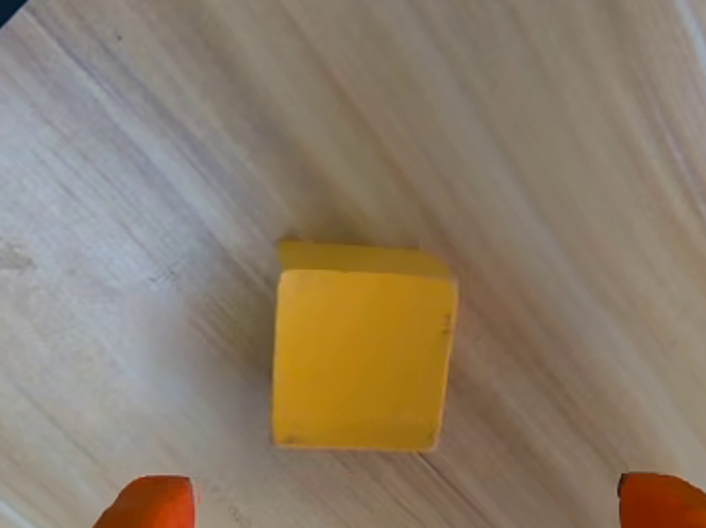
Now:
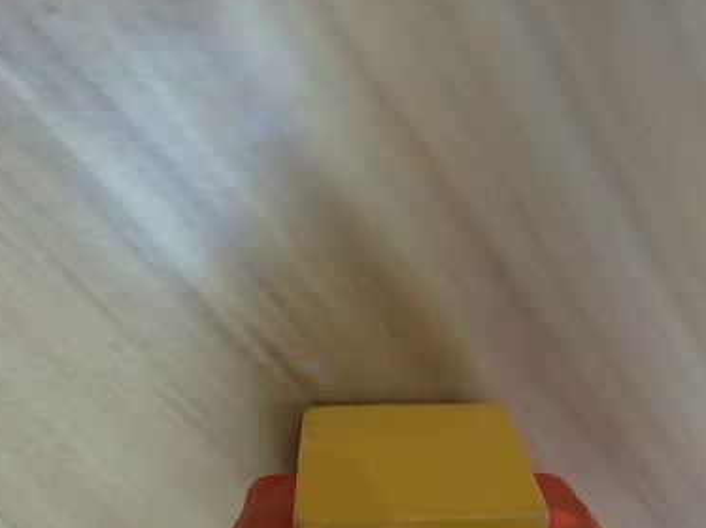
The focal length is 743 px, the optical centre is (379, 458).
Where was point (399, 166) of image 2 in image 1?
[354, 142]
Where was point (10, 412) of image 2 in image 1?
[71, 335]
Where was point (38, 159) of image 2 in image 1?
[105, 140]
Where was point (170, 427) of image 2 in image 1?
[192, 344]
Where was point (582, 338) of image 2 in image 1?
[491, 266]
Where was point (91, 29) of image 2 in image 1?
[146, 51]
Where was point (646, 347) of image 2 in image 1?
[538, 272]
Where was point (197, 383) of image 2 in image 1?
[213, 308]
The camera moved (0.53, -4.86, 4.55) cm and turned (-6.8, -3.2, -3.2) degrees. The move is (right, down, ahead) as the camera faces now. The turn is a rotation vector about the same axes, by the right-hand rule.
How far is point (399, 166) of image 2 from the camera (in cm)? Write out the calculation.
Same point in image 1: (354, 142)
Lens distortion: small
With the camera's turn undone = (354, 142) rotated by (6.8, 3.2, 3.2) degrees = (417, 32)
Disparity in y = 32 − 166 = -134 px
Pixels from centre = 32 − 458 = -426 px
Depth = (focal length × move down − pixels from centre × move ahead) ÷ disparity = (743 × (-4.86) − (-426) × 4.55) ÷ (-134) = (-3610.98 − (-1938.3)) ÷ (-134) = -1672.68 ÷ (-134) = 12.5 cm
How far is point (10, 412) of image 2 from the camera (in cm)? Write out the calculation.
Same point in image 1: (71, 335)
Lens distortion: small
With the camera's turn undone = (71, 335) rotated by (6.8, 3.2, 3.2) degrees = (120, 230)
Disparity in y = 230 − 412 = -182 px
Pixels from centre = 230 − 458 = -228 px
Depth = (focal length × move down − pixels from centre × move ahead) ÷ disparity = (743 × (-4.86) − (-228) × 4.55) ÷ (-182) = (-3610.98 − (-1037.4)) ÷ (-182) = -2573.58 ÷ (-182) = 14.1 cm
